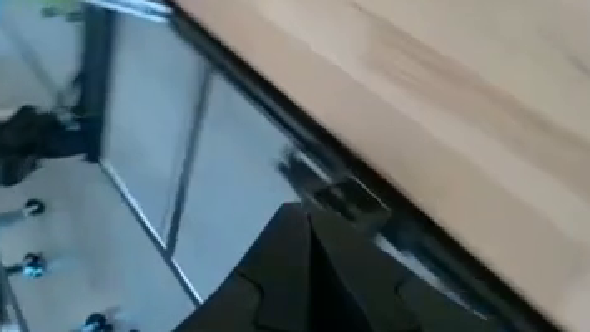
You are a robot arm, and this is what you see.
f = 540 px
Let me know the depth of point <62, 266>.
About 3.96 m
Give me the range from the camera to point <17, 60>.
About 3.95 m
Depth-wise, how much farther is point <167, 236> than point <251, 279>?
About 2.46 m
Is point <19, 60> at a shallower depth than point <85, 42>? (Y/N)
N
